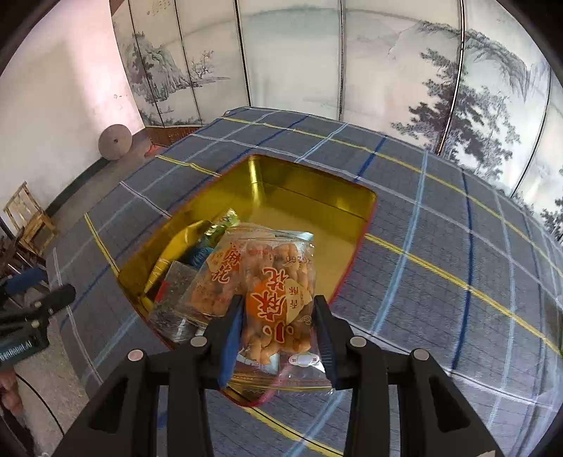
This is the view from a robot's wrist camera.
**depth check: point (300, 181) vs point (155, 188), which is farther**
Point (155, 188)

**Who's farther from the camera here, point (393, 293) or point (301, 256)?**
Point (393, 293)

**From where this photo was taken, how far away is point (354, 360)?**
Approx. 6.9 cm

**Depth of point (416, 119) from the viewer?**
Approx. 64.3 cm

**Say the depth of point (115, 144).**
Approx. 188.2 cm

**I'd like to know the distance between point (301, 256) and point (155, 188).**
Approx. 32.8 cm

